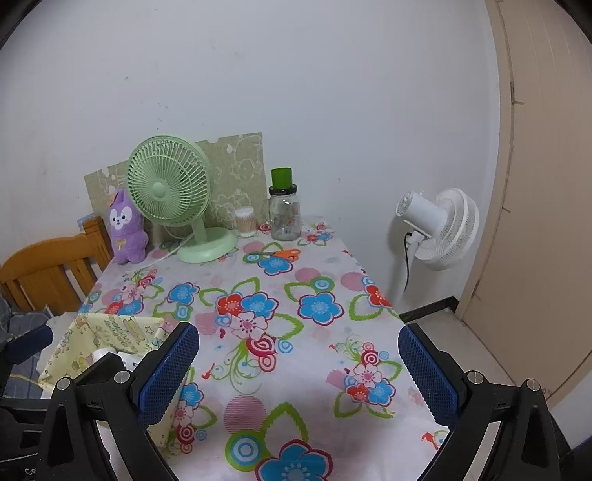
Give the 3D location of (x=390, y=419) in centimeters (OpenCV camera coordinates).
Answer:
(11.6, 21.7, 21.9)

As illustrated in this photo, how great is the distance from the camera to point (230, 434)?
21.5cm

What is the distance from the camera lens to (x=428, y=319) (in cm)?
121.7

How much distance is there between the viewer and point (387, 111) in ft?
2.19

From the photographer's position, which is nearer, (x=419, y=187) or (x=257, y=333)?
(x=257, y=333)

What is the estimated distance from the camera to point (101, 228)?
599mm

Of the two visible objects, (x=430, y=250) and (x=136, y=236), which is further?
(x=430, y=250)

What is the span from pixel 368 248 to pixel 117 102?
100.6cm

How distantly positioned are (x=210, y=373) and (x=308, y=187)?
1.943 feet

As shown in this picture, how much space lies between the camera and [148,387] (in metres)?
0.06

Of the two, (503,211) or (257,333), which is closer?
(257,333)

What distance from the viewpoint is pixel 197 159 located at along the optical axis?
43.8 centimetres

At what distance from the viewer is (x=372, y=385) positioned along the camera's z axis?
10.56 inches

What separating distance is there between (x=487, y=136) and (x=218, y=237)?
1.19 meters

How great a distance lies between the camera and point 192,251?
590mm

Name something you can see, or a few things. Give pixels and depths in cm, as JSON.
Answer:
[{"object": "box", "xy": [115, 329], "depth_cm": 27.5}]

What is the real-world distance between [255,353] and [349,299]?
0.20 metres

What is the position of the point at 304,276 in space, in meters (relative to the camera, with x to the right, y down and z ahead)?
(0.018, 0.074, 0.501)
